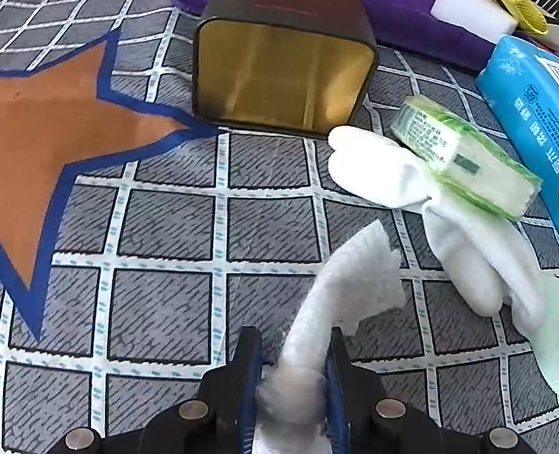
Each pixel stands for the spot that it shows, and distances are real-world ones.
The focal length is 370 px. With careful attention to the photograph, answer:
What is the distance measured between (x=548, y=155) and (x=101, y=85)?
0.28 metres

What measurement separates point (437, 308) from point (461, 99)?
17.4 centimetres

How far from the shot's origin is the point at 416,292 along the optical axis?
152 millimetres

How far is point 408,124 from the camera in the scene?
6.66 inches

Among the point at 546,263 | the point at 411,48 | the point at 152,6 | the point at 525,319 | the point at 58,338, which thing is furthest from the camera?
the point at 411,48

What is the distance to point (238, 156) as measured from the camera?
172 mm

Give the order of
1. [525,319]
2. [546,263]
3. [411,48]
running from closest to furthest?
[525,319] → [546,263] → [411,48]

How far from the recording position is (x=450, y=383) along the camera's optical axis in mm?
134

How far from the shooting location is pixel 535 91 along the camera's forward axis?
0.655ft

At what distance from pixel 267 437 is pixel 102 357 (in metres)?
0.06

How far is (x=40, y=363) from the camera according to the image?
0.355ft

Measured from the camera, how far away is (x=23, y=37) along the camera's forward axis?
0.20m

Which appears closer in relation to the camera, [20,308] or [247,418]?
[247,418]

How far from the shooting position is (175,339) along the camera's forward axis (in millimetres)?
124

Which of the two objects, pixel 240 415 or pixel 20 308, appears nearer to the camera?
pixel 240 415

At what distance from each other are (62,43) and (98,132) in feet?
0.34

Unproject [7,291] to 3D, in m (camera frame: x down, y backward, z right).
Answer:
(0.024, -0.118, -0.108)

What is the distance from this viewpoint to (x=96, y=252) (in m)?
0.13

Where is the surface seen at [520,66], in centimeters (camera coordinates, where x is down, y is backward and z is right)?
(-11.7, -20.7, 17.0)

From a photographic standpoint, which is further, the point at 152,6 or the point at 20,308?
the point at 152,6

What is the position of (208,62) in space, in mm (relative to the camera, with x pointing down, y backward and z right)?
(-73, -152, -32)

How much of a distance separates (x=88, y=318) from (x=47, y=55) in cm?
18.1

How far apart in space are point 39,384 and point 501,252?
187 mm
